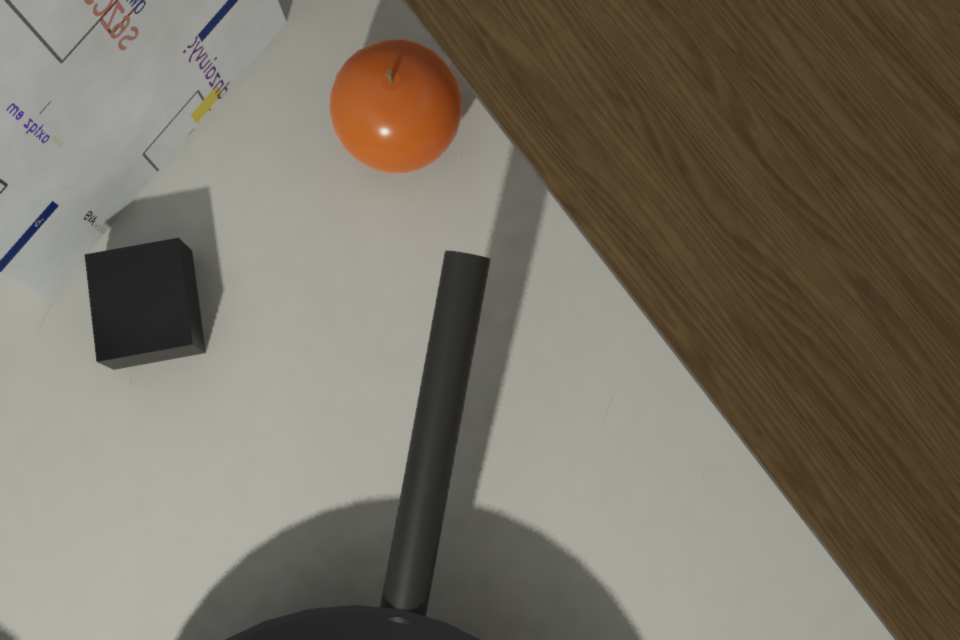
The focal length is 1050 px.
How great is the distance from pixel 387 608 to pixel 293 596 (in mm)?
68

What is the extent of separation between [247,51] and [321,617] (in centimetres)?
30.1

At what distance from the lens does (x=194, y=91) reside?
21.64 inches

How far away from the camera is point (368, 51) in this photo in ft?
1.719

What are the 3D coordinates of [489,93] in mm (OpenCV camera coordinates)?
(13, -308, 1427)

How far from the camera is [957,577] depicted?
4.243ft

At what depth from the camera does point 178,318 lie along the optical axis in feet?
1.735

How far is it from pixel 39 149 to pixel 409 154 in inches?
6.74

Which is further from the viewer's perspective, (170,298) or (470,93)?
(470,93)

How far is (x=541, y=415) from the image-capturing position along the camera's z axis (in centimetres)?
54.3

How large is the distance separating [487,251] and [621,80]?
93.5 centimetres

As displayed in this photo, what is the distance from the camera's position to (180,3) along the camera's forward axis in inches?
19.20

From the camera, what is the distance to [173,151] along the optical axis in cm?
57.1

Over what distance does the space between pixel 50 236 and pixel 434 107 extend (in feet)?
0.657

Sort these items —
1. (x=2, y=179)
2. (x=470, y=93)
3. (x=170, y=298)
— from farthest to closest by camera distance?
1. (x=470, y=93)
2. (x=170, y=298)
3. (x=2, y=179)

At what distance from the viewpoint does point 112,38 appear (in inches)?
18.11

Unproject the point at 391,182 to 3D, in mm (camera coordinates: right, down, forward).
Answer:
(-48, -75, 569)

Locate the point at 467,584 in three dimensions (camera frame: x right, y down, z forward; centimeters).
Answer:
(-0.6, 13.2, 52.6)

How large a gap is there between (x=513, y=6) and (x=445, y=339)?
3.508ft

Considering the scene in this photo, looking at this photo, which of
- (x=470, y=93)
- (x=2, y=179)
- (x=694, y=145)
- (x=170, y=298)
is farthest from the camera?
(x=694, y=145)

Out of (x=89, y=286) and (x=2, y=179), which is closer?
(x=2, y=179)

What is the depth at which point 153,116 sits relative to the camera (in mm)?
530

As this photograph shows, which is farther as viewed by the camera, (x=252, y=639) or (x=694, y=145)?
(x=694, y=145)
